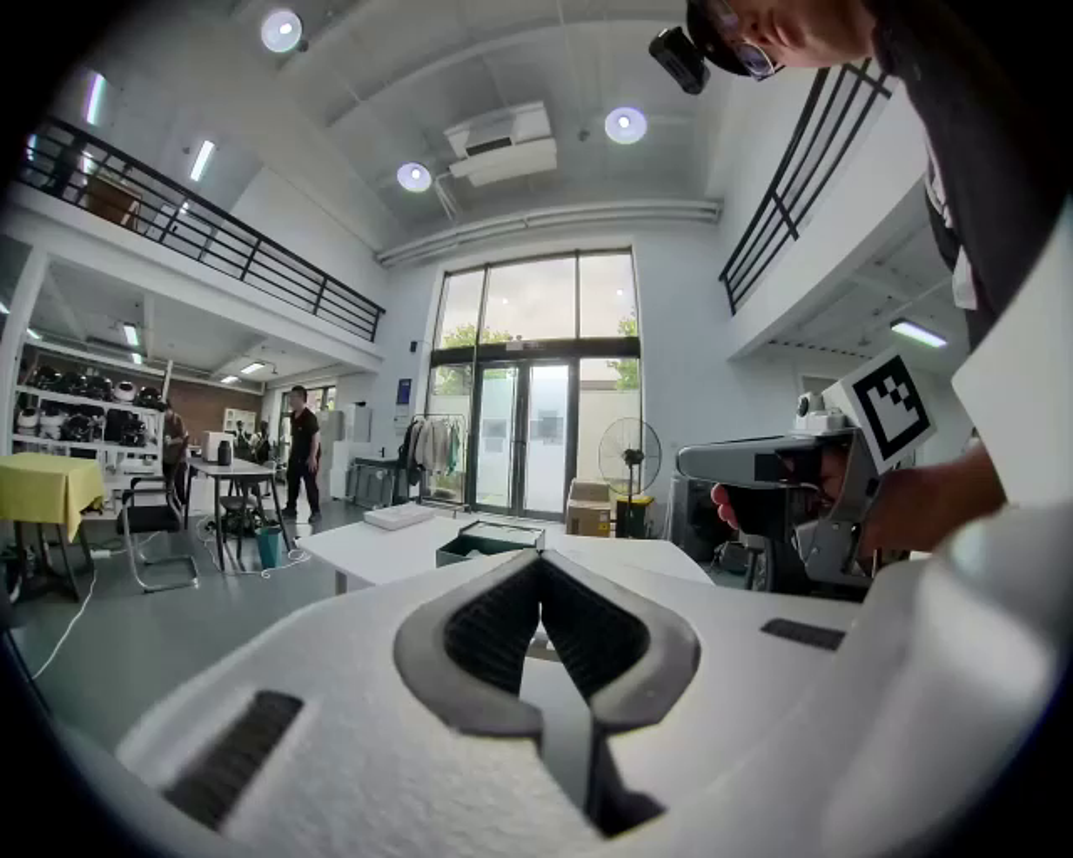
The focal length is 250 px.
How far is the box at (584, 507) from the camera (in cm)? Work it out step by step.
True size ≈ 49.2 cm
Edges: (567, 506), (610, 509)
Size in the image = √((610 − 567)² + (509 − 506)²) = 43 px
Depth = focal length × true size / size in the image = 250 × 49.2 / 43 = 286.0 cm
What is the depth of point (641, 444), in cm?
265.1
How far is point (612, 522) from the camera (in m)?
3.018
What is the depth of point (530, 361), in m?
4.006
